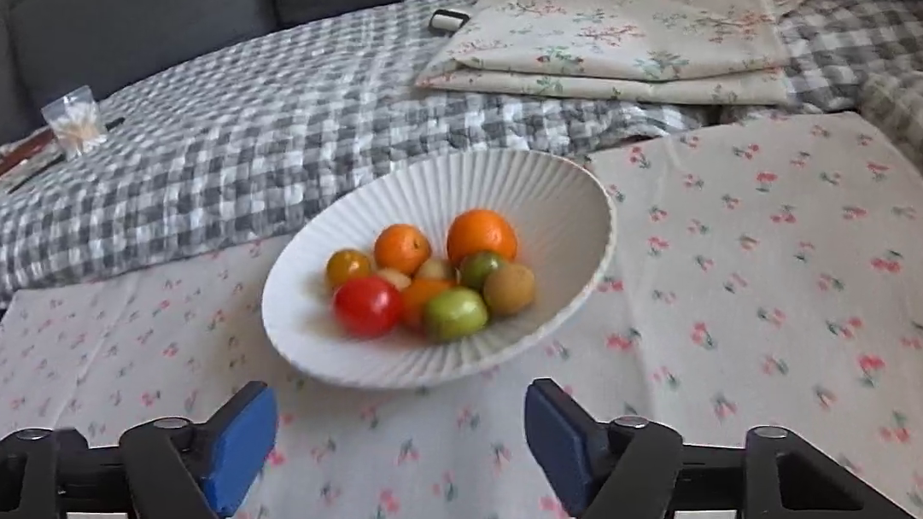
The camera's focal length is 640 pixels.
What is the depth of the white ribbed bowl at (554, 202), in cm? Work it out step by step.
Real size ≈ 21.0 cm
Opposite edges: (276, 350), (603, 190)
Size in the image = √((603 - 276)² + (350 - 190)²) = 364 px
Distance = focal length · real size / size in the image = 640 · 21.0 / 364 = 36.9 cm
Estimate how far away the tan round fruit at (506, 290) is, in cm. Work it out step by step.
Real size ≈ 2.9 cm
Opposite edges: (485, 301), (534, 277)
Size in the image = √((534 - 485)² + (301 - 277)²) = 55 px
Distance = focal length · real size / size in the image = 640 · 2.9 / 55 = 33.7 cm
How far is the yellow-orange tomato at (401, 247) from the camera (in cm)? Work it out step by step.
Real size ≈ 3.5 cm
Opposite edges: (375, 240), (429, 256)
Size in the image = √((429 - 375)² + (256 - 240)²) = 56 px
Distance = focal length · real size / size in the image = 640 · 3.5 / 56 = 40.0 cm
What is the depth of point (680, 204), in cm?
38.7
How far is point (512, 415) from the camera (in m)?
0.307
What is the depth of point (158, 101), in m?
0.860
